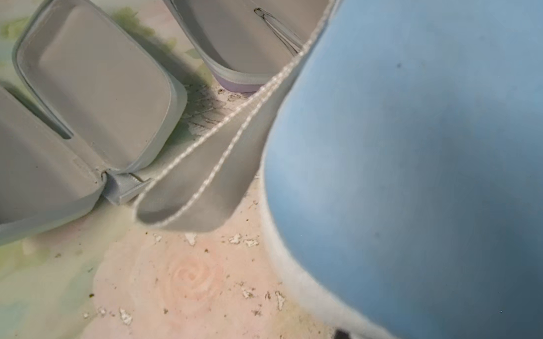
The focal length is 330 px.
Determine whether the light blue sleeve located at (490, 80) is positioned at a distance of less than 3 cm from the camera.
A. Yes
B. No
B

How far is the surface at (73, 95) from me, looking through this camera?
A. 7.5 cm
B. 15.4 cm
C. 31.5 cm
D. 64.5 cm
C

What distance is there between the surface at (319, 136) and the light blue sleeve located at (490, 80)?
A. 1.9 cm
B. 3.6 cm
B

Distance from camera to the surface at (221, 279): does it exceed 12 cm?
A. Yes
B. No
A

